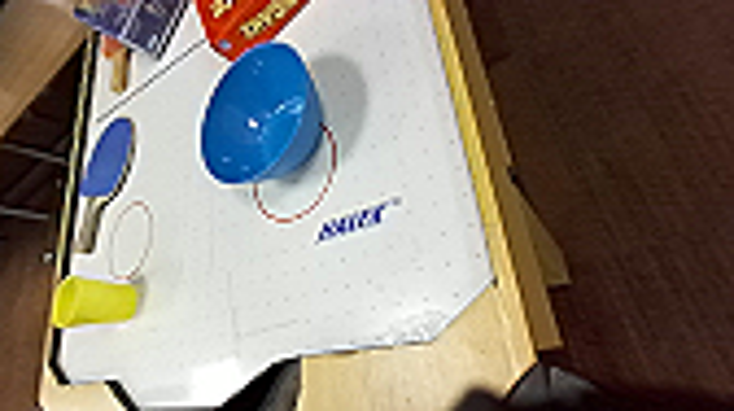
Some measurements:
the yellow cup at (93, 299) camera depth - 518mm.
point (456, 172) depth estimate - 322mm.
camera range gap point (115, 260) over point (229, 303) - 190mm.
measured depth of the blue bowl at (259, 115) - 463mm.
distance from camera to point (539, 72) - 1108mm.
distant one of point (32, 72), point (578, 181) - Point (32, 72).
